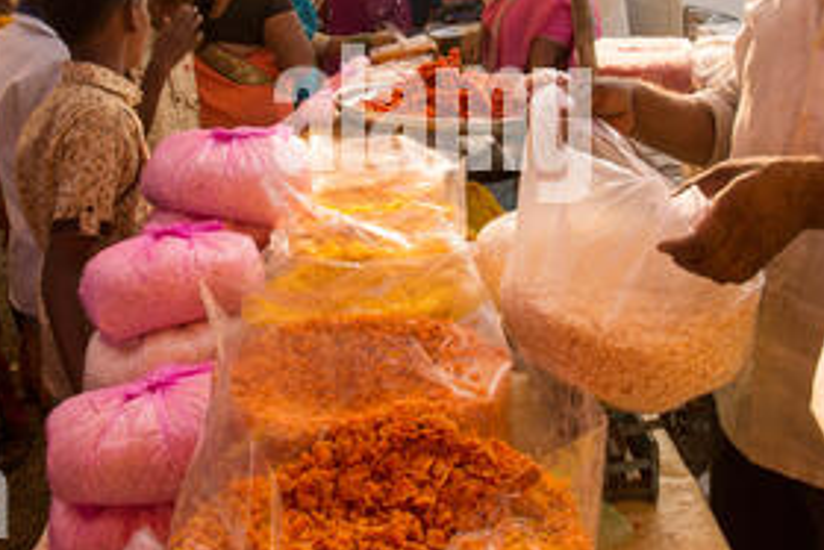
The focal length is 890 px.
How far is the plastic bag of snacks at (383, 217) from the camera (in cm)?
138.6
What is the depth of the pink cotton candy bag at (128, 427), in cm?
110.4
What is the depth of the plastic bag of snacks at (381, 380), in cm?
108.4
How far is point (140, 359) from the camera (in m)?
1.446
